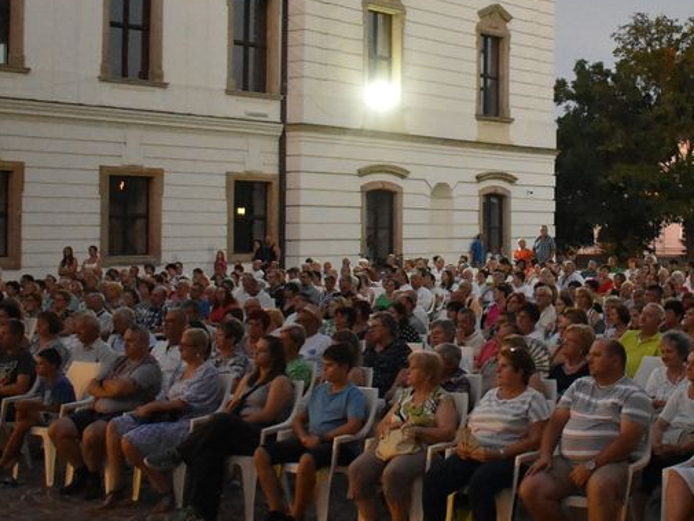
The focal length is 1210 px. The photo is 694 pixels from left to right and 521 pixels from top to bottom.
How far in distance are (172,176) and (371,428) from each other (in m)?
17.8

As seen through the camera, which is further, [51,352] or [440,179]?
[440,179]

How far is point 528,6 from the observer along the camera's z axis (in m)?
32.7

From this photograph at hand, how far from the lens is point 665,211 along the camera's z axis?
4014cm

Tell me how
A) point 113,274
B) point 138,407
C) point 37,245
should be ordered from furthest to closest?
1. point 37,245
2. point 113,274
3. point 138,407

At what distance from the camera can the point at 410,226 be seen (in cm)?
2955

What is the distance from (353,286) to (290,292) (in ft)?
7.38

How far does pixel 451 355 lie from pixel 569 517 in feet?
6.26

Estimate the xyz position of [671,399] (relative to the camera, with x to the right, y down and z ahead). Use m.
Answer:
(2.02, 0.88, 7.47)

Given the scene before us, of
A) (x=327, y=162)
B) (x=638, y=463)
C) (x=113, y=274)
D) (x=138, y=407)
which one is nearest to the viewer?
(x=638, y=463)

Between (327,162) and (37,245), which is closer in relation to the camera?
(37,245)

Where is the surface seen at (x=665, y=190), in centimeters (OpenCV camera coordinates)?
(1093, -237, 4062)

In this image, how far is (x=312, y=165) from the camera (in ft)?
90.0

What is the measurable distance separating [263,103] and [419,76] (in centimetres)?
465

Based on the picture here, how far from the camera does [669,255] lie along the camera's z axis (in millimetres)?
60296

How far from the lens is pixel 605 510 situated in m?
6.70

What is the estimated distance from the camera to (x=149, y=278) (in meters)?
19.0

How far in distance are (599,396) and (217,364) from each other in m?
3.28

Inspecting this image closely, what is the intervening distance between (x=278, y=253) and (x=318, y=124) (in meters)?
3.04

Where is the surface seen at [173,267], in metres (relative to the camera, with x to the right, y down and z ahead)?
(-2.85, 0.09, 21.08)

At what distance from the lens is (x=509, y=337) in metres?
7.68

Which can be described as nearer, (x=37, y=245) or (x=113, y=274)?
(x=113, y=274)

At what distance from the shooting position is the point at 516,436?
734cm
